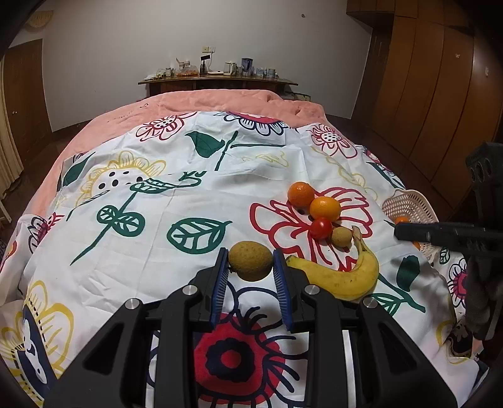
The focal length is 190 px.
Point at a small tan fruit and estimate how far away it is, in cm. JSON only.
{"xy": [342, 236], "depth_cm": 22.2}
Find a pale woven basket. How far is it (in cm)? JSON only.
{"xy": [409, 204], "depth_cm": 36.4}
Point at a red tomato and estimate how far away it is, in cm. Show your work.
Position in the image: (321, 228)
Edge pixels: (321, 217), (321, 240)
Size in the image = 240 − 217 = 23 px
Physical size ≈ 2.9 cm
Distance from the camera = focal length × physical size ÷ size in the image = 190 × 2.9 ÷ 23 = 24.0 cm
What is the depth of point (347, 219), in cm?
25.8
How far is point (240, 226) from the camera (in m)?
0.21
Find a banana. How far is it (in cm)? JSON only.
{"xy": [346, 276], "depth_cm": 15.9}
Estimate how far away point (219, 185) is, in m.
0.27
